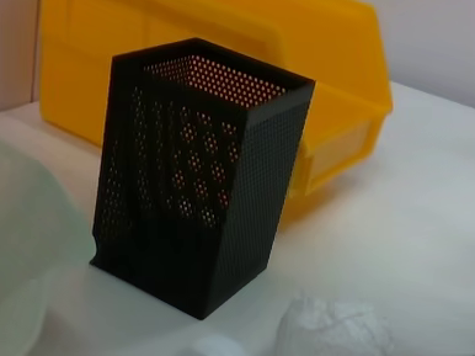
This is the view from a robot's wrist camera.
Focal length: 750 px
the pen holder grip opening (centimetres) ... 9.8
